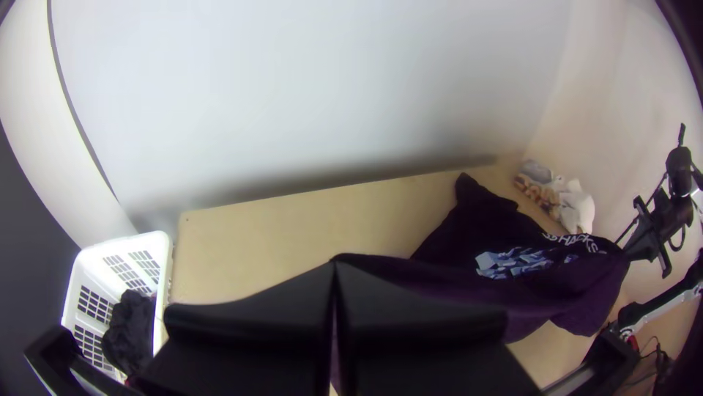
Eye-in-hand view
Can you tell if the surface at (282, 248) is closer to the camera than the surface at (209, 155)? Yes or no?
yes
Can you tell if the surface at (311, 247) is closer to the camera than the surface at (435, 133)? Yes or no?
yes
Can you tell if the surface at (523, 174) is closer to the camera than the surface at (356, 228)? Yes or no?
no
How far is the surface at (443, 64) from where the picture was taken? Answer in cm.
62.7
